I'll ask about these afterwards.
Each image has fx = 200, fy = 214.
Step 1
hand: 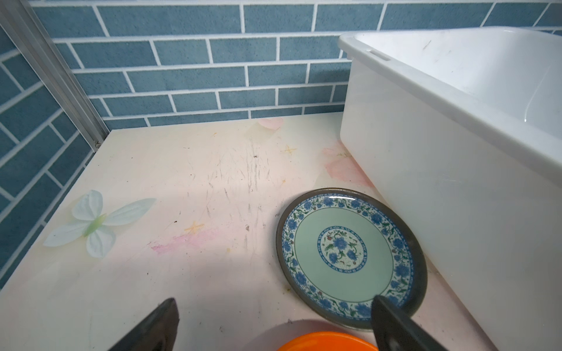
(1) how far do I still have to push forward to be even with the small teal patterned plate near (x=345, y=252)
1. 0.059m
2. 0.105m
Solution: 2. 0.105m
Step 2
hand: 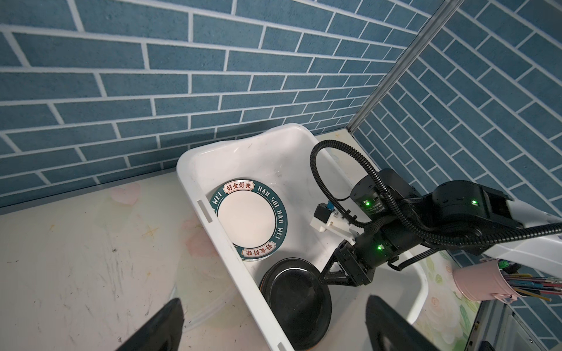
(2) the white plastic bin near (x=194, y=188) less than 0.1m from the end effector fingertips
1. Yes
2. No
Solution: 2. No
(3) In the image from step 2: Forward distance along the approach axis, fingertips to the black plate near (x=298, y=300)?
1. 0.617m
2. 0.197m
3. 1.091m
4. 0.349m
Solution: 2. 0.197m
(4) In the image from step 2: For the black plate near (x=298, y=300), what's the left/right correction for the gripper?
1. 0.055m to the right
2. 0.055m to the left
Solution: 1. 0.055m to the right
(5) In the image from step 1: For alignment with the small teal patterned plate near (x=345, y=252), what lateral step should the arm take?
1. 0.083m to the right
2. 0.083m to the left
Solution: 1. 0.083m to the right
